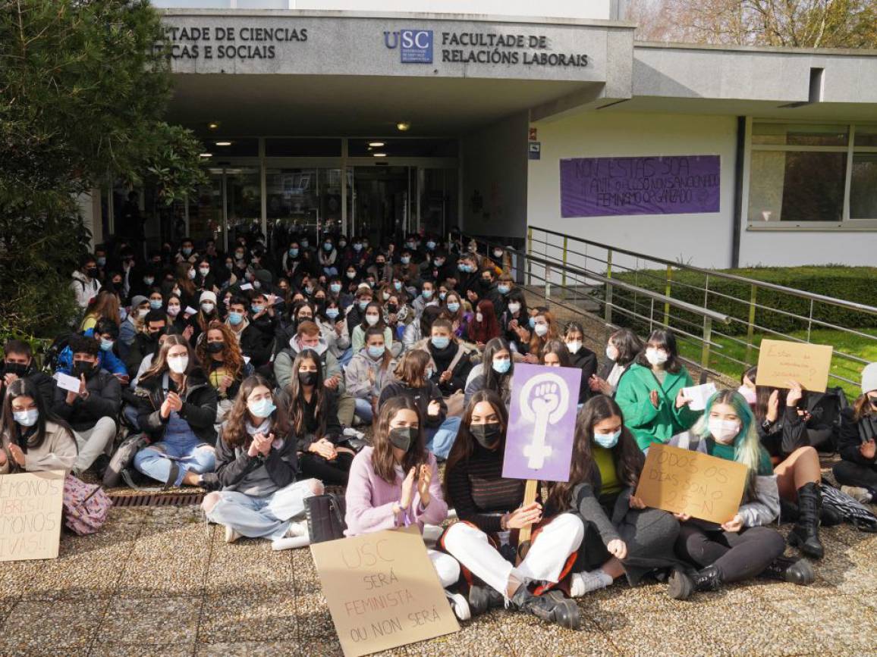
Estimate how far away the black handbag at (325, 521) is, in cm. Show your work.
Endpoints: (325, 493), (325, 541)
True size ~ 30.0 cm
Size in pixels = 541 - 493 = 48 px
Focal length ~ 830 px
Distance from the camera = focal length * true size / size in pixels = 830 * 30.0 / 48 = 518.8 cm
